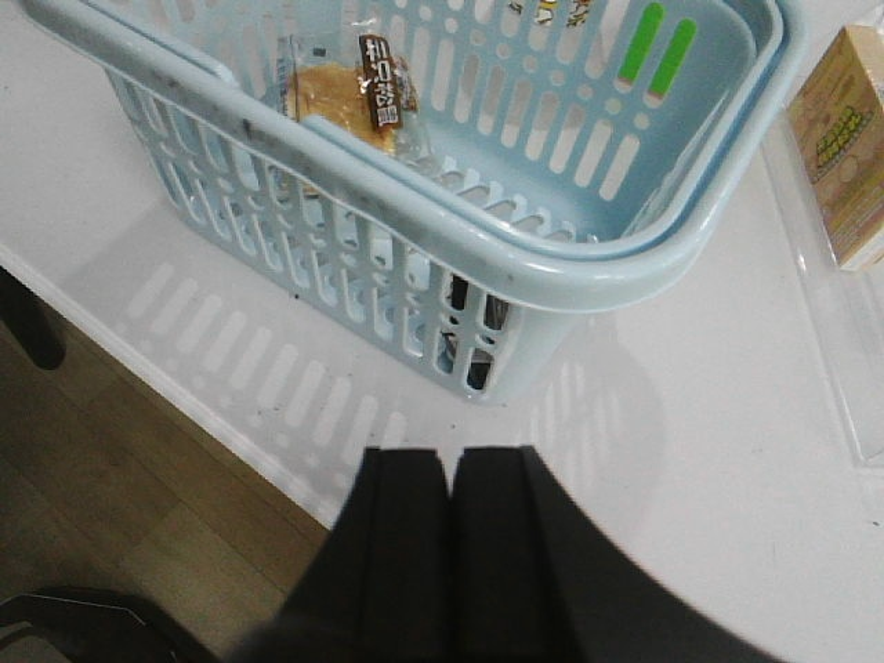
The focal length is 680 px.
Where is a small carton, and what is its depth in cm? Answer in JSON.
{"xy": [836, 113], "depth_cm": 47.9}
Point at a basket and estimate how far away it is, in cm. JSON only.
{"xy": [594, 137], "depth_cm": 43.7}
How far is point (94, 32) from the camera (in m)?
0.26
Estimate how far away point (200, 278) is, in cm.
41.8
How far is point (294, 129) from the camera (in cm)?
23.5
